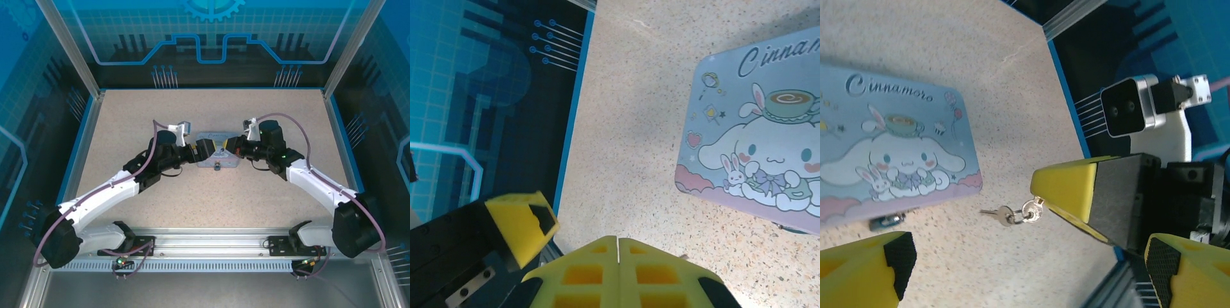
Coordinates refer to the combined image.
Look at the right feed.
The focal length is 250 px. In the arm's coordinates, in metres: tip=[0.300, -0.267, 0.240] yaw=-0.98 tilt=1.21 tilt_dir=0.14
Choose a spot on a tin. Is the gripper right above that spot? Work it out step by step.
Tin: at (890, 147)
Going straight down, the gripper lands at: (836, 273)
Error right in the image ~ -0.012 m (measured parallel to the ground, though from here the point appears right of the landing spot)
Error up in the image ~ 0.097 m
Image right, in the arm's axes = (cos(yaw), sin(yaw)) = (cos(-0.98), sin(-0.98)) = (0.557, -0.830)
Image up, in the arm's axes = (-sin(yaw), cos(yaw)) = (0.830, 0.557)
Move = error right * image right + error up * image up = -0.012 * (0.557, -0.830) + 0.097 * (0.830, 0.557) = (0.074, 0.064) m
Goal = tip + move = (0.300, -0.267) + (0.074, 0.064) = (0.374, -0.203) m
Distance to move = sqrt(0.074**2 + 0.064**2) = 0.098 m
Lined up (within 0.02 m)? 0.098 >= 0.02, so no
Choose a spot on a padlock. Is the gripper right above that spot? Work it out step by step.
Padlock: at (887, 221)
Going straight down, the gripper lands at: (836, 273)
Error right in the image ~ 0.018 m
Error up in the image ~ 0.045 m
Image right, in the arm's axes = (cos(yaw), sin(yaw)) = (cos(-0.98), sin(-0.98)) = (0.557, -0.830)
Image up, in the arm's axes = (-sin(yaw), cos(yaw)) = (0.830, 0.557)
Move = error right * image right + error up * image up = 0.018 * (0.557, -0.830) + 0.045 * (0.830, 0.557) = (0.047, 0.010) m
Goal = tip + move = (0.300, -0.267) + (0.047, 0.010) = (0.347, -0.257) m
Distance to move = sqrt(0.047**2 + 0.010**2) = 0.048 m
Lined up (within 0.02 m)? 0.048 >= 0.02, so no
